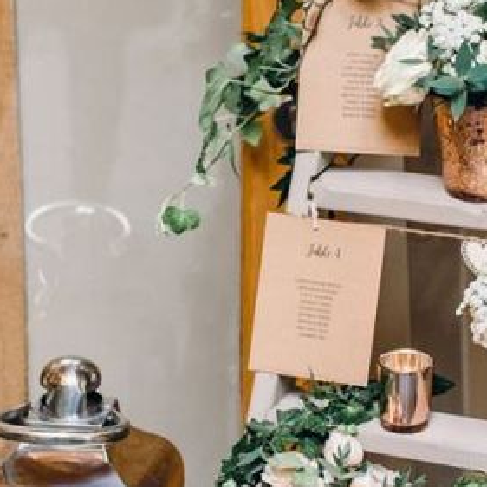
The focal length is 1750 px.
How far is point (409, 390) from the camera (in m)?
1.960
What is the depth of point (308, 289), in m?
1.956
